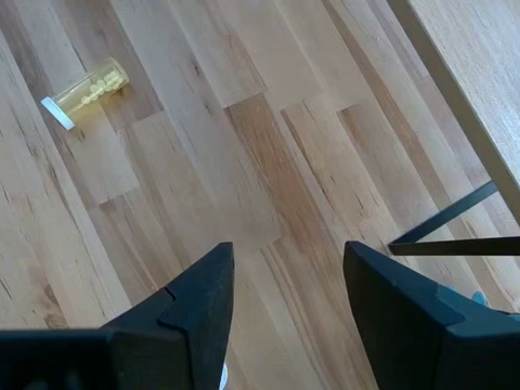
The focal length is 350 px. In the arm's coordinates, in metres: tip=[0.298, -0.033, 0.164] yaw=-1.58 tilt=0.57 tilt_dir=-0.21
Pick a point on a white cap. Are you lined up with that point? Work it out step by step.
White cap: at (49, 103)
Going straight down, the gripper lands at: (247, 262)
Error right in the image ≈ -0.149 m
Error up in the image ≈ 0.111 m
Image right, in the arm's axes = (cos(yaw), sin(yaw)) = (cos(-1.58), sin(-1.58)) = (-0.009, -1.000)
Image up, in the arm's axes = (-sin(yaw), cos(yaw)) = (1.000, -0.009)
Move = error right · image right + error up · image up = -0.149 · (-0.009, -1.000) + 0.111 · (1.000, -0.009) = (0.112, 0.148) m
New position = tip + move = (0.298, -0.033) + (0.112, 0.148) = (0.410, 0.115) m
Length of the move = √(0.112² + 0.148²) = 0.186 m
Lined up (within 0.02 m)? 0.186 ≥ 0.02, so no
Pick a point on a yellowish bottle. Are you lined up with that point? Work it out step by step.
Yellowish bottle: at (104, 80)
Going straight down, the gripper lands at: (247, 262)
Error right in the image ≈ -0.118 m
Error up in the image ≈ 0.141 m
Image right, in the arm's axes = (cos(yaw), sin(yaw)) = (cos(-1.58), sin(-1.58)) = (-0.009, -1.000)
Image up, in the arm's axes = (-sin(yaw), cos(yaw)) = (1.000, -0.009)
Move = error right · image right + error up · image up = -0.118 · (-0.009, -1.000) + 0.141 · (1.000, -0.009) = (0.142, 0.117) m
New position = tip + move = (0.298, -0.033) + (0.142, 0.117) = (0.440, 0.084) m
Length of the move = √(0.142² + 0.117²) = 0.184 m
Lined up (within 0.02 m)? 0.184 ≥ 0.02, so no
